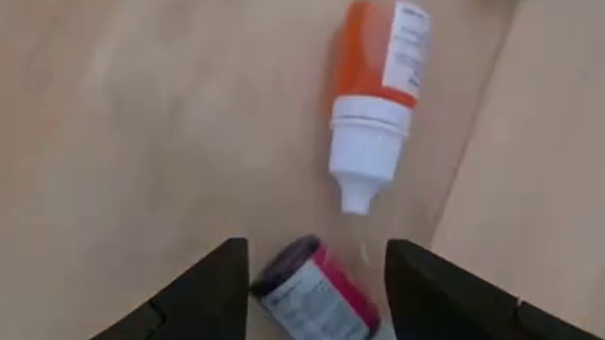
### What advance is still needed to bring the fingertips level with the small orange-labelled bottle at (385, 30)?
0.018 meters

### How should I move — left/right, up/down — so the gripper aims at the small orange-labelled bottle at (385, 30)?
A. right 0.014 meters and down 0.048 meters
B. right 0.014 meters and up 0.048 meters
B.

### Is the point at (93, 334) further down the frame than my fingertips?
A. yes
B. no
A.

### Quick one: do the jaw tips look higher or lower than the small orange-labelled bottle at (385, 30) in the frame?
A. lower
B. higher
A.

